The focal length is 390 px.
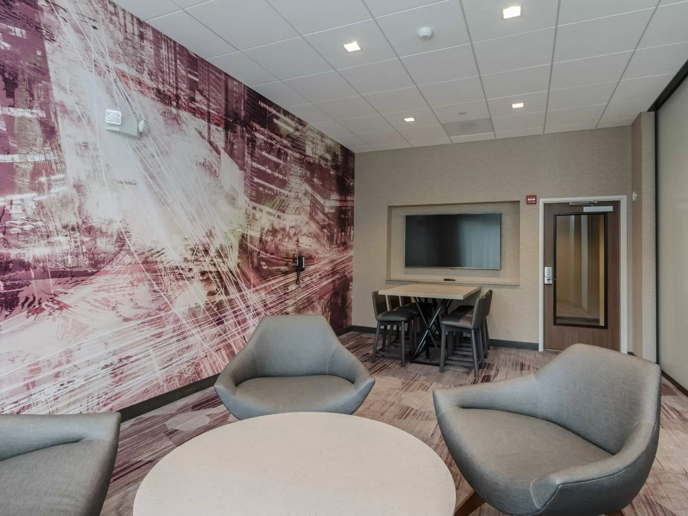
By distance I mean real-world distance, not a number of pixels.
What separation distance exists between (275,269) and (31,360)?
100 inches

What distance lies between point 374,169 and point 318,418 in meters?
5.23

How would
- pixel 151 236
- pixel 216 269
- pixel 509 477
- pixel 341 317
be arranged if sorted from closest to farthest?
1. pixel 509 477
2. pixel 151 236
3. pixel 216 269
4. pixel 341 317

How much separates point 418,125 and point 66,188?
4034 millimetres

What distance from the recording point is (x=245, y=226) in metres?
4.16

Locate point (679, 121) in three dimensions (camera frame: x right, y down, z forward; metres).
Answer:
(3.17, -1.29, 3.61)

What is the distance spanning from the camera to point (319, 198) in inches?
221

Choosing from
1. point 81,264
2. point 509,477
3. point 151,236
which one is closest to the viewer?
point 509,477

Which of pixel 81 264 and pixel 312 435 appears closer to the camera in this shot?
pixel 312 435

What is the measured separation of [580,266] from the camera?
527cm

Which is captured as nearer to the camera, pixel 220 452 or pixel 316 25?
pixel 220 452

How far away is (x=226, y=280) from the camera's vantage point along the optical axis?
12.8ft

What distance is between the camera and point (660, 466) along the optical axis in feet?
7.51

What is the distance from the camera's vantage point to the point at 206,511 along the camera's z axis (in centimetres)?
112

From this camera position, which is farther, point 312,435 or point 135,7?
point 135,7

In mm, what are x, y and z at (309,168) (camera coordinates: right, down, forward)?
(-462, -1227, 5363)

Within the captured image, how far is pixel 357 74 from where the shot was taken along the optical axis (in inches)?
150

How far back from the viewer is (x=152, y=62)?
3141 millimetres

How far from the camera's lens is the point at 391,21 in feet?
9.63

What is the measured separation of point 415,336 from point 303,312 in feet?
4.99

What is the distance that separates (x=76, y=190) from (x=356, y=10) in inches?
91.1

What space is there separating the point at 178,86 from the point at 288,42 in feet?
3.31

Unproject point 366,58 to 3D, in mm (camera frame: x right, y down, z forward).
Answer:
(202, -1785, 3487)
